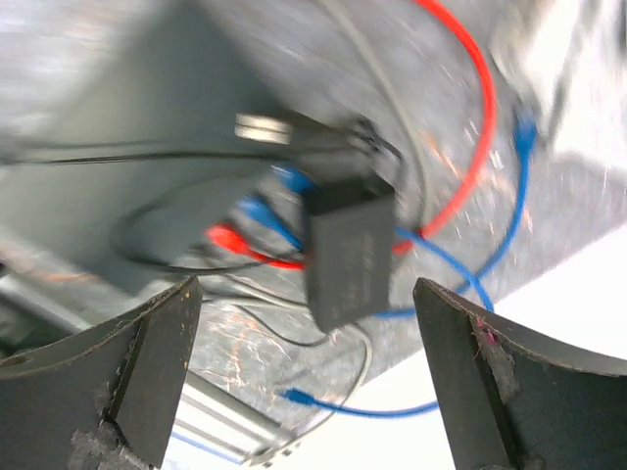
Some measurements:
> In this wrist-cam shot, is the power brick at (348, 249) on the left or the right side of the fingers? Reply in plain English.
right
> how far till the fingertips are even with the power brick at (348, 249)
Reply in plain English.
Looks like 3 inches.
